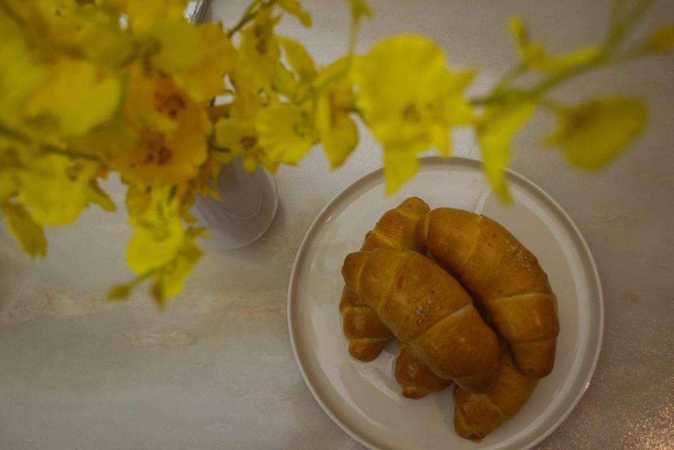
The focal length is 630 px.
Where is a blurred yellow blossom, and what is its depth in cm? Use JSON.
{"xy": [410, 97], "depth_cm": 21.7}
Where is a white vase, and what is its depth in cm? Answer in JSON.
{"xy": [238, 206], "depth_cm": 42.0}
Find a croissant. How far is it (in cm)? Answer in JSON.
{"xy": [497, 282], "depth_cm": 40.9}
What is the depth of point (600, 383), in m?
0.436
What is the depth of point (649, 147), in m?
0.482
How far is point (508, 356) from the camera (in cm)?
42.5
